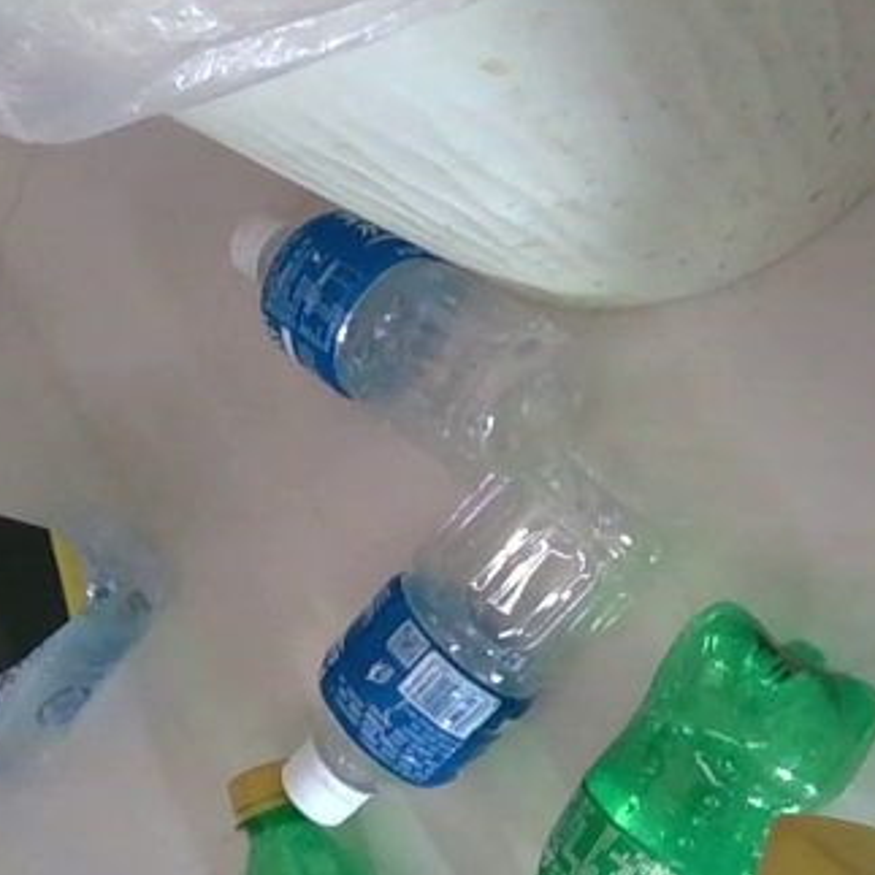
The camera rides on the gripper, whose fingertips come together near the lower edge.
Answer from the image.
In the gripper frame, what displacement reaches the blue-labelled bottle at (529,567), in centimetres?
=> right by 6.8, down by 9.8, forward by 21.4
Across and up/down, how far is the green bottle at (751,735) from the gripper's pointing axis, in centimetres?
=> right by 12.2, down by 12.0
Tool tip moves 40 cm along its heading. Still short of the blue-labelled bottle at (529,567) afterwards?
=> No.
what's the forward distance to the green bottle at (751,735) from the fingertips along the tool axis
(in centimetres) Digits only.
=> 16.2
